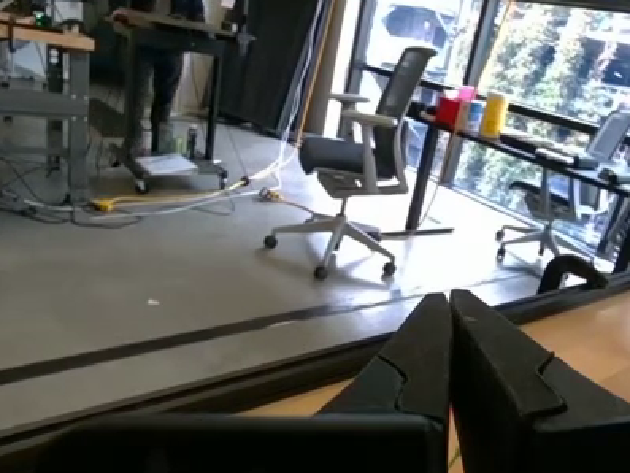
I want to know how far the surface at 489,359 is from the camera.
roughly 7.1cm
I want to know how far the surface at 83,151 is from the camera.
roughly 259.1cm
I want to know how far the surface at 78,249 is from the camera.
roughly 227.9cm
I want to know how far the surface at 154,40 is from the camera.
roughly 284.9cm
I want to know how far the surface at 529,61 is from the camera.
roughly 344.6cm
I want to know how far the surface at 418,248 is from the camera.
roughly 290.9cm
